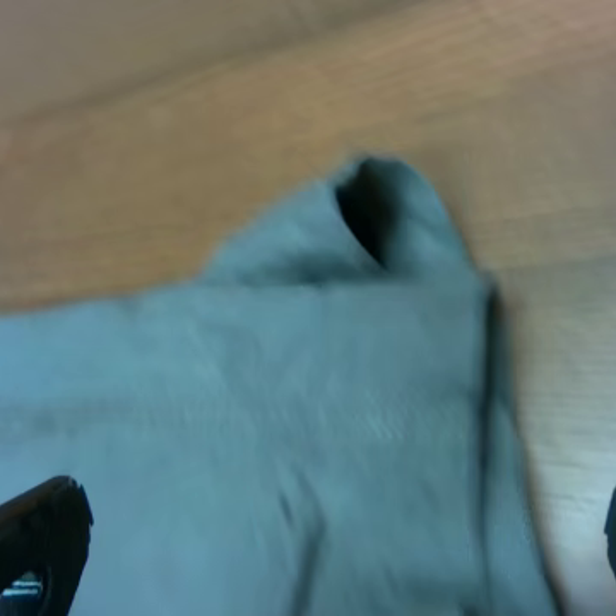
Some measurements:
I want to know the distance between the gripper fingertips and the grey fabric at 267,401. In cm, please. A rough figure will do. Return JSON. Answer: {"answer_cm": 13}
